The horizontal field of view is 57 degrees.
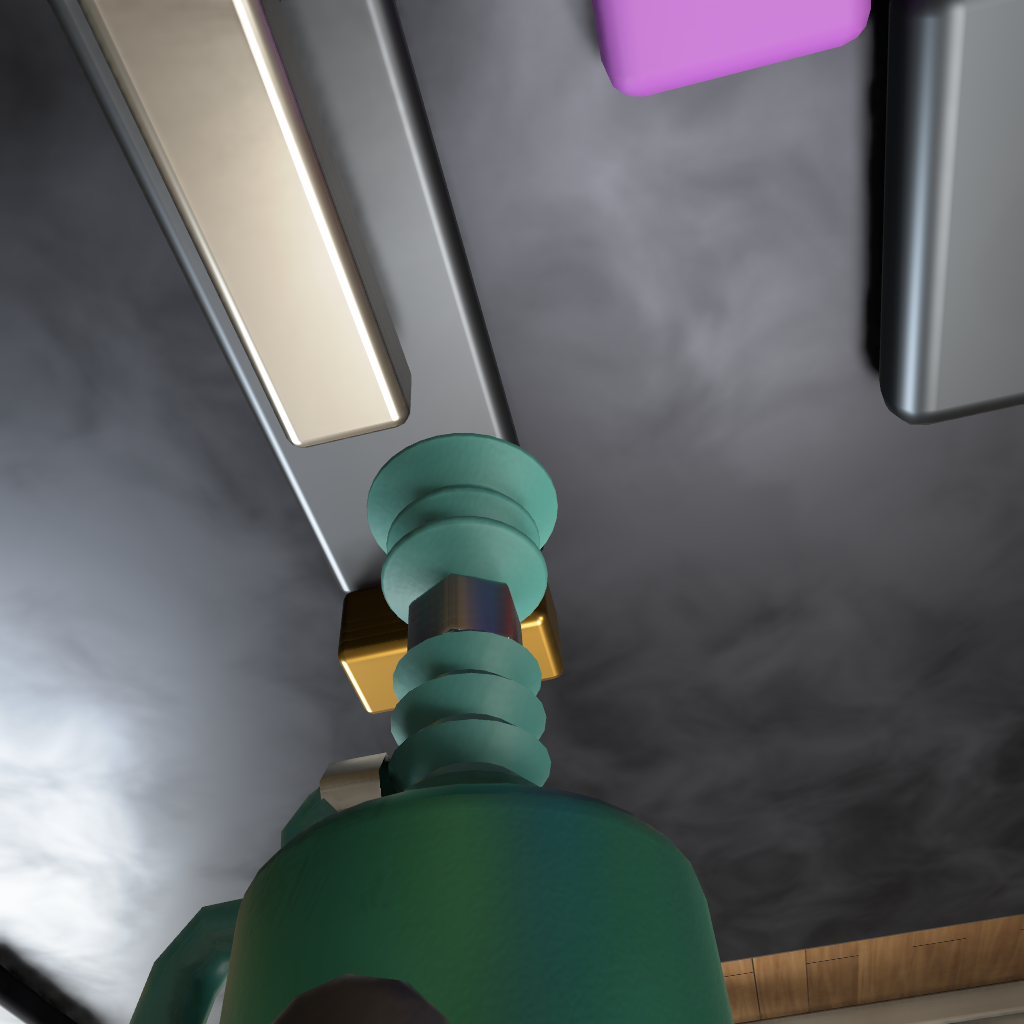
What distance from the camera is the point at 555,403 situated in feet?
1.06

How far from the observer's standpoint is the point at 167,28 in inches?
7.61

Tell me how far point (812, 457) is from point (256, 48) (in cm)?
23.1

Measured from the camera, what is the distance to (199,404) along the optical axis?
31.4 cm

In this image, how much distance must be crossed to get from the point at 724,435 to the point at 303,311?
16.3 centimetres

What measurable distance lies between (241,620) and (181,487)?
0.07 m

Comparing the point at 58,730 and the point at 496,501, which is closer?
the point at 496,501

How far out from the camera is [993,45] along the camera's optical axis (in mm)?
229

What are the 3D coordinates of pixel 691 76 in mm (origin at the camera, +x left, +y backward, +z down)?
(-44, -233, -107)

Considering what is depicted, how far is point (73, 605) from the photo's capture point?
14.56 inches

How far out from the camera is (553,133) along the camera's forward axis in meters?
0.26

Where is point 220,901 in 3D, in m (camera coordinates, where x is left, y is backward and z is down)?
(0.159, -0.520, 0.213)

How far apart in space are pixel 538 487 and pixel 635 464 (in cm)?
22.5

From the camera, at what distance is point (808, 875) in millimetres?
539

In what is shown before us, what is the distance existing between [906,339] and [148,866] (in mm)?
439

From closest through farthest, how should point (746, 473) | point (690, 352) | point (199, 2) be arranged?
point (199, 2), point (690, 352), point (746, 473)

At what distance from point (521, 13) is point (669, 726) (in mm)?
310

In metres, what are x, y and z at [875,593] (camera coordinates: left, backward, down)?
(-0.150, -0.392, 0.034)

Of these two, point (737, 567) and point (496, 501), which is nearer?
point (496, 501)

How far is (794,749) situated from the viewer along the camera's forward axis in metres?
0.46

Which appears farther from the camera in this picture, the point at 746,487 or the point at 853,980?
the point at 853,980

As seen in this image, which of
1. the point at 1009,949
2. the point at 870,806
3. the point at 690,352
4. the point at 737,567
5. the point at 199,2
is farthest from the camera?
the point at 1009,949

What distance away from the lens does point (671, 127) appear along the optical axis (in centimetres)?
26.5
